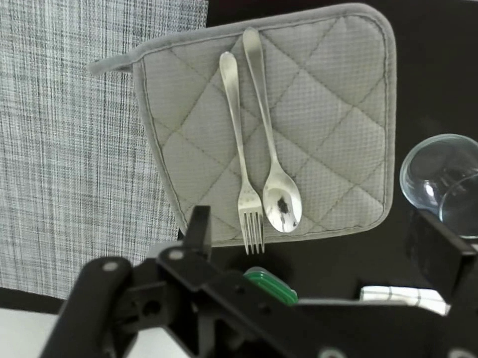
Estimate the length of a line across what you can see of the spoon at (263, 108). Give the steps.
Real size ≈ 16.9 cm
Edges: (247, 28), (288, 232)
Size in the image = √((288 - 247)² + (232 - 28)²) = 208 px
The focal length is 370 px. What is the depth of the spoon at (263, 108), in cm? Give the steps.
Distance from the camera = focal length × real size / size in the image = 370 × 16.9 / 208 = 30.1 cm
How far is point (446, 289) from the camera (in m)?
0.131
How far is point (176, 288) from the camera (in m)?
0.110
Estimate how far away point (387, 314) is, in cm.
9.2
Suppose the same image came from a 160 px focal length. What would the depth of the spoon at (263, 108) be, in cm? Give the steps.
Distance from the camera = focal length × real size / size in the image = 160 × 16.9 / 208 = 13.0 cm
